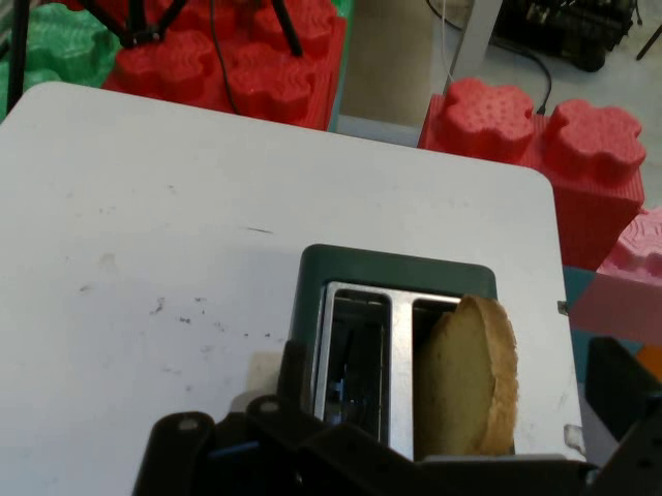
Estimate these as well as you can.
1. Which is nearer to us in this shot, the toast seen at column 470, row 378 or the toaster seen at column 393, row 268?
the toast
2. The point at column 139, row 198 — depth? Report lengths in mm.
616 mm
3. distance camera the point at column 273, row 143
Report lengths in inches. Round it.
27 in
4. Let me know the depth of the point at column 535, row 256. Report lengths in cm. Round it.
63 cm
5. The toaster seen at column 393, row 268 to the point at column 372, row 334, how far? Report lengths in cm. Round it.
5 cm
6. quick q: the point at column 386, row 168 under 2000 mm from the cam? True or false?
true
